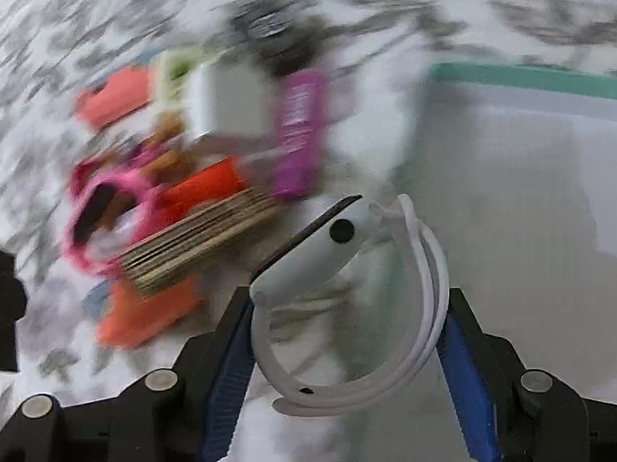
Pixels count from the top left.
- How wide must the gripper open to fit around the purple lighter in cm? Reply in plain English.
- I'd put it at 2.4 centimetres.
